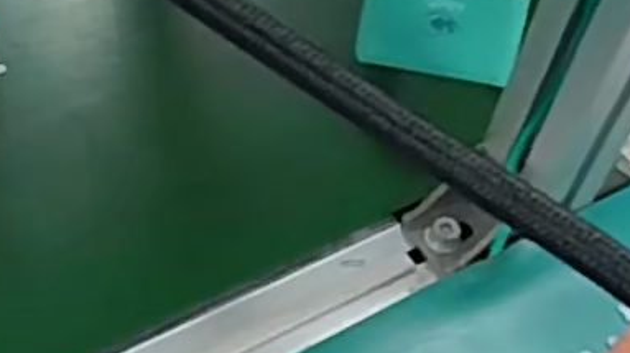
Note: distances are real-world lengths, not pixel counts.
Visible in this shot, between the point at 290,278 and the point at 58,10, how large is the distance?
338mm

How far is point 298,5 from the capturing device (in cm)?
70.6

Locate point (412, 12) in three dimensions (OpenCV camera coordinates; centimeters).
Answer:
(4.7, -8.1, 48.4)

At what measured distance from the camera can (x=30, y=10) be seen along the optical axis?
2.160ft

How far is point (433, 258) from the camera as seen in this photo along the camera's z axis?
1.456 ft

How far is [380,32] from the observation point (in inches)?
19.19

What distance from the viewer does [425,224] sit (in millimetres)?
448

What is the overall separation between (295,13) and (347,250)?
308 millimetres

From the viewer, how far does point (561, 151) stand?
40.6 cm

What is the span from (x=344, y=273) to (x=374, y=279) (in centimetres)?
1.4

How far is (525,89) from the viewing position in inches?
16.06

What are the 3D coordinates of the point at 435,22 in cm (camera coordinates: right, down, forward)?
(5.9, -7.6, 48.4)

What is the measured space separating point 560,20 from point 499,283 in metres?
0.117

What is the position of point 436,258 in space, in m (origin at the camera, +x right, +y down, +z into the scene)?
(0.055, 0.037, 0.443)

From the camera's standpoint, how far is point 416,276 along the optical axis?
0.441 m

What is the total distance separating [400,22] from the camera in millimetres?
486
